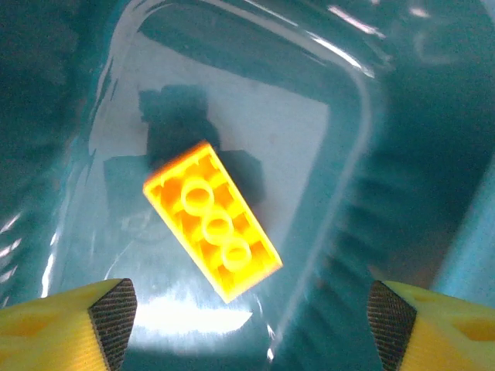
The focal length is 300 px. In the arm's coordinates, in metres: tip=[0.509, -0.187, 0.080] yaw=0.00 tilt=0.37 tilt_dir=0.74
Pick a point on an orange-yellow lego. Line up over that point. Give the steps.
Orange-yellow lego: pixel (193, 193)
Going straight down, the gripper lands at: (225, 241)
Error right in the image ~ -0.013 m
Error up in the image ~ 0.023 m
Image right, in the arm's axes = (cos(yaw), sin(yaw)) = (cos(0.00), sin(0.00)) = (1.000, 0.000)
Image up, in the arm's axes = (-sin(yaw), cos(yaw)) = (0.000, 1.000)
Move = error right * image right + error up * image up = -0.013 * (1.000, 0.000) + 0.023 * (0.000, 1.000) = (-0.013, 0.023) m
Goal = tip + move = (0.509, -0.187) + (-0.013, 0.023) = (0.496, -0.164) m
Length of the move = sqrt((-0.013)**2 + 0.023**2) = 0.026 m
Lined up to begin with (within 0.02 m)? 0.026 >= 0.02, so no
